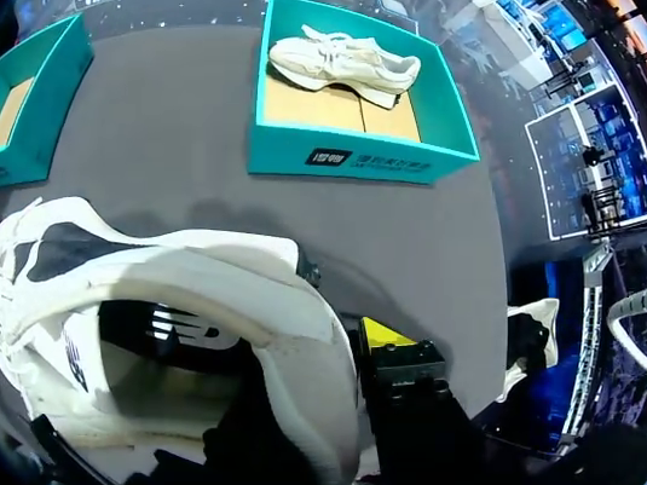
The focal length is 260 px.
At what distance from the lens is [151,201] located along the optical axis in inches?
12.65

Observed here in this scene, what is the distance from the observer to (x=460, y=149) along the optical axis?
1.335 feet

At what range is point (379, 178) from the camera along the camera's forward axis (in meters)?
0.447

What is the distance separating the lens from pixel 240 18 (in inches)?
15.84

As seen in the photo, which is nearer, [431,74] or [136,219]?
[136,219]

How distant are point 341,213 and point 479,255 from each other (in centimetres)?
37.1

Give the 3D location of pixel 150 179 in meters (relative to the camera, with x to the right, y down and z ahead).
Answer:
(-0.270, -0.091, 0.323)

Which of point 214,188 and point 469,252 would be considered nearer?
point 214,188

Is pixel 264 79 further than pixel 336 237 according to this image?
No

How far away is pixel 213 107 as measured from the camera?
0.369 meters

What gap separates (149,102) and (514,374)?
1.923 meters

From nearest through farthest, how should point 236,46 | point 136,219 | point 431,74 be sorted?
1. point 136,219
2. point 236,46
3. point 431,74

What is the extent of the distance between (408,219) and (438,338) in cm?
25.3

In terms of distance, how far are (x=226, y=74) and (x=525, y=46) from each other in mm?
4544

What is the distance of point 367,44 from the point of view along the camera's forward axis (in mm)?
353

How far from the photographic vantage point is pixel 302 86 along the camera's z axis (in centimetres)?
40.1

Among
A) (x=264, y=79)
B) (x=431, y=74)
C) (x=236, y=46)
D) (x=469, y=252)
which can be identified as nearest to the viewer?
(x=264, y=79)

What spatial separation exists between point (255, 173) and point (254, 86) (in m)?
0.176

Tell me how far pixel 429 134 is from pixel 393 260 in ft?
0.923

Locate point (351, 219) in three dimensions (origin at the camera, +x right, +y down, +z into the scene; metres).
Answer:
(0.047, -0.039, 0.429)

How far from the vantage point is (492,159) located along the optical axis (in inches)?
75.86

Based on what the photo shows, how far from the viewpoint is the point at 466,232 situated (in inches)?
20.74

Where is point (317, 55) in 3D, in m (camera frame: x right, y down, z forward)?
(-0.017, -0.317, 0.352)
